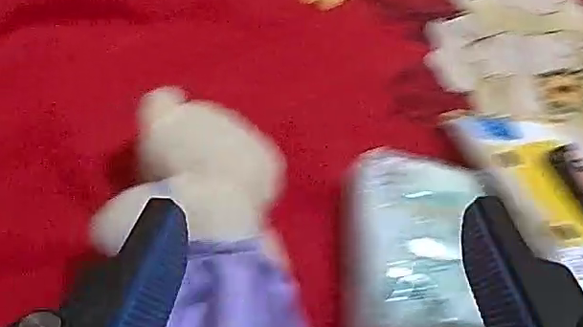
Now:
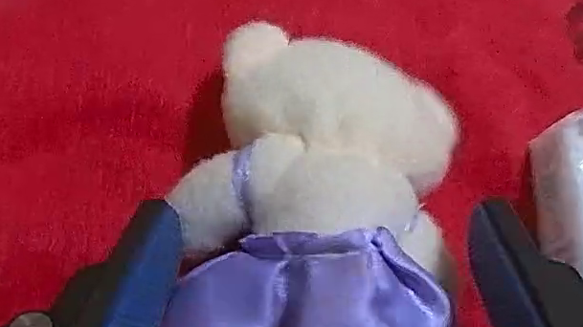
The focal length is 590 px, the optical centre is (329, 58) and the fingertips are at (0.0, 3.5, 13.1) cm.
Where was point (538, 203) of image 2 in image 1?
[340, 214]
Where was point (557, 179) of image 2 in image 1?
[352, 196]
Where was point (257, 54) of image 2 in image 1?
[161, 112]
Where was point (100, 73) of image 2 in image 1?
[49, 125]
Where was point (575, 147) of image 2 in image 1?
[369, 176]
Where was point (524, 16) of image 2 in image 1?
[355, 83]
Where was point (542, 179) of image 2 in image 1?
[343, 198]
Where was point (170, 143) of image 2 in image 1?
[97, 179]
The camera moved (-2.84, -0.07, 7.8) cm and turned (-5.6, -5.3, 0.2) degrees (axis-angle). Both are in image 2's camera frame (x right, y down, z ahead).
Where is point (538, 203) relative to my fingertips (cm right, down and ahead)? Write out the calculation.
Match in image 1: (340, 214)
Lens distortion: too large to triangulate
Depth by eye: about 14.5 cm
Right of the camera: about 5.5 cm
Down from the camera: about 3.8 cm
From the fingertips = (right, down, depth) - fingertips = (5.5, 3.8, 14.5) - (0.0, 3.5, 13.1) = (5.5, 0.3, 1.4) cm
Between the fingers? no
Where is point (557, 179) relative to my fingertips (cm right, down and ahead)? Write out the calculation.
Match in image 1: (352, 196)
Lens distortion: too large to triangulate
Depth by eye: about 13.9 cm
Right of the camera: about 5.8 cm
Down from the camera: about 3.1 cm
From the fingertips = (right, down, depth) - fingertips = (5.8, 3.1, 13.9) - (0.0, 3.5, 13.1) = (5.8, -0.4, 0.8) cm
Between the fingers? no
